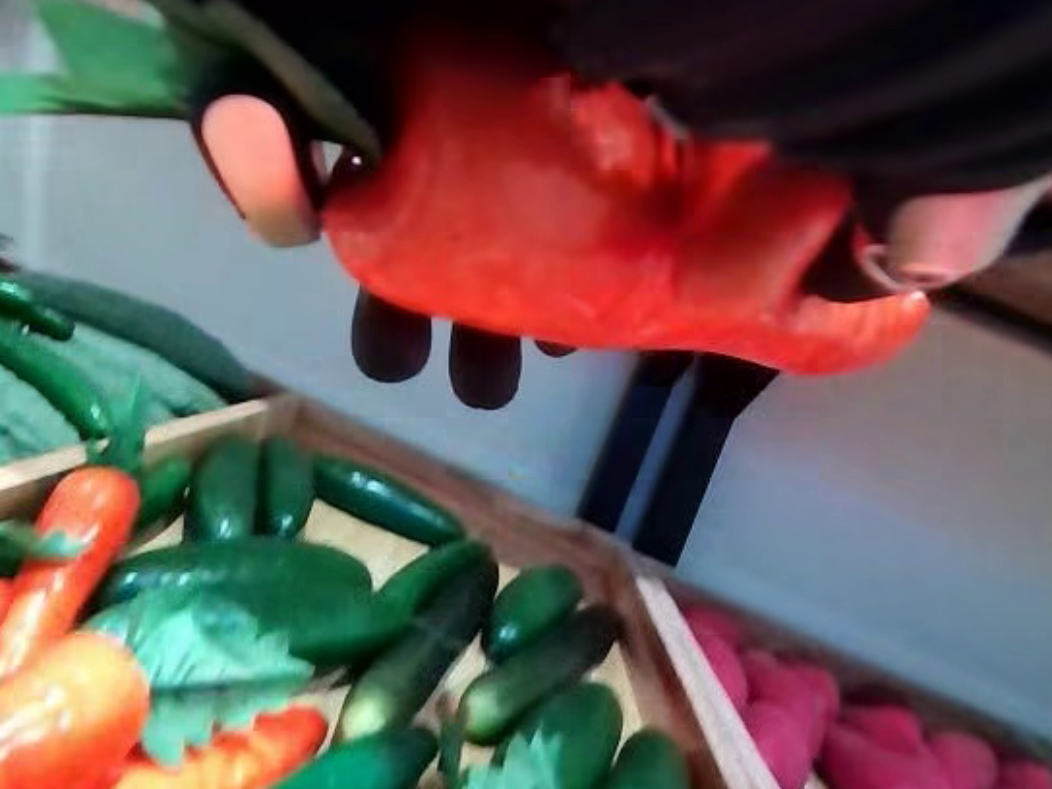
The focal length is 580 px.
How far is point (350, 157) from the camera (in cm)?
10.0
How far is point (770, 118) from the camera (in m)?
0.060
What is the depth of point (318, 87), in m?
0.089
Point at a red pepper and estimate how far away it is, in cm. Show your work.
Pixel: (581, 229)
Endpoints: (390, 153), (907, 343)
Span in pixels = √((907 − 390)² + (343 − 153)²) = 551 px
Real span ≈ 9.9 cm
Distance from the camera = focal length × real span / span in pixels = 580 × 9.9 / 551 = 10.4 cm
